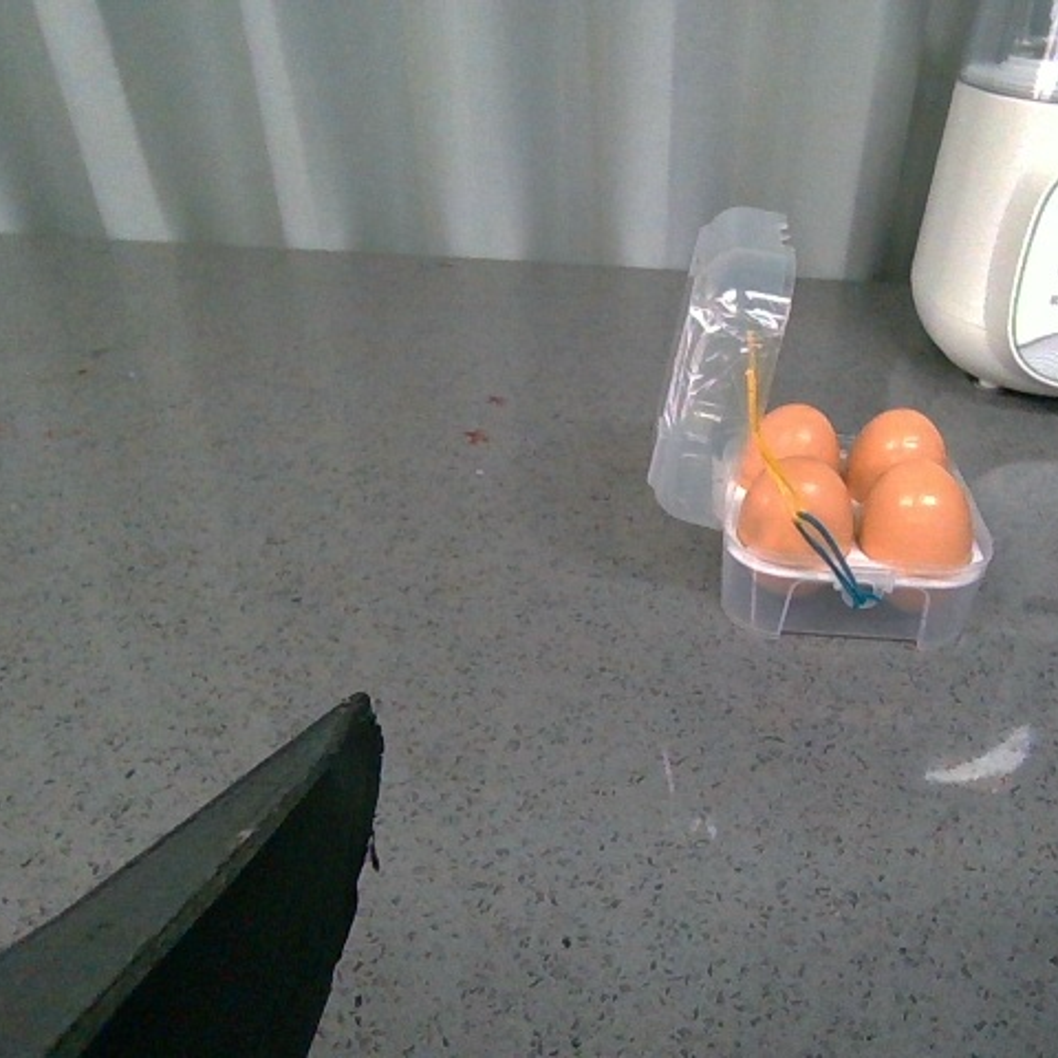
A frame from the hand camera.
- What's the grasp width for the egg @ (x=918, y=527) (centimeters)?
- 3.8 cm wide.
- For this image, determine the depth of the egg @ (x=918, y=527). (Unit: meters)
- About 0.310 m from the camera.
